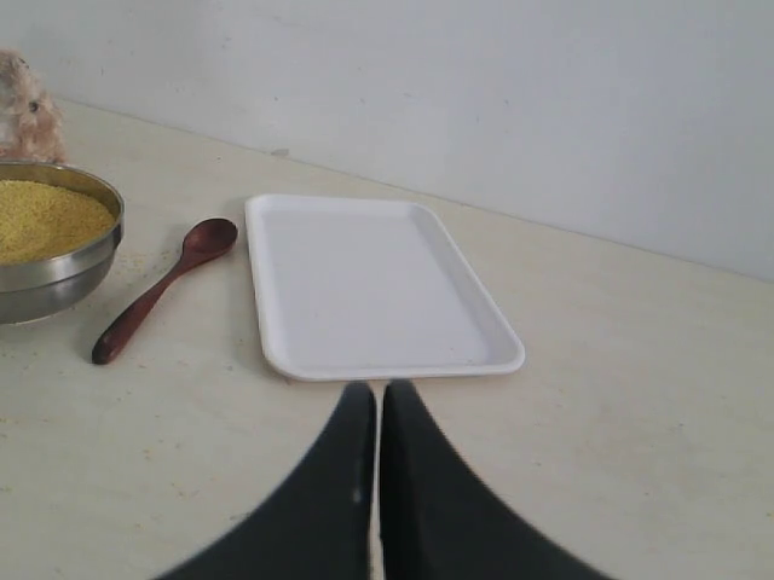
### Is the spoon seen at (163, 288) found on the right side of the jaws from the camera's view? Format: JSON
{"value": false}

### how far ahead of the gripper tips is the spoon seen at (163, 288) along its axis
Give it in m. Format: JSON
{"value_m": 0.302}

